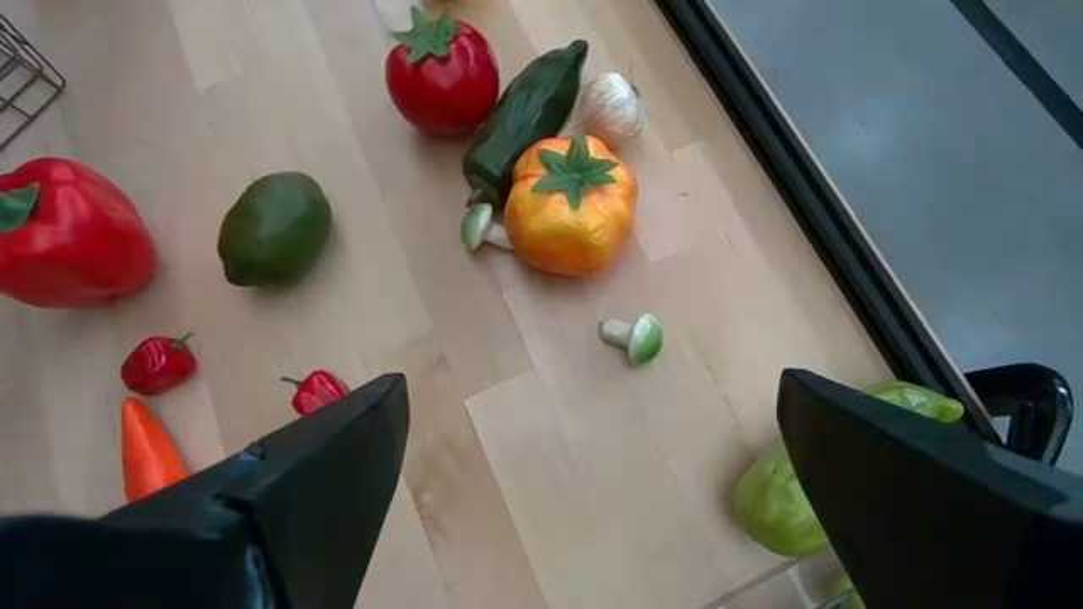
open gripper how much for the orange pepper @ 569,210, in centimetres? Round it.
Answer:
7 centimetres
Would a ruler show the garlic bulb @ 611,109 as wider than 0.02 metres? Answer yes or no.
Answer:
Yes
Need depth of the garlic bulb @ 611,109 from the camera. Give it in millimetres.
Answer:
344 millimetres
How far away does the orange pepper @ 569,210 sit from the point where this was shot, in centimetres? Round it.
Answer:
30 centimetres
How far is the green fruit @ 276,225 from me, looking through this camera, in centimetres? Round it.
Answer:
32 centimetres
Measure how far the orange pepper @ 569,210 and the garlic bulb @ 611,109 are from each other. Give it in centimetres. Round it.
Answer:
9 centimetres
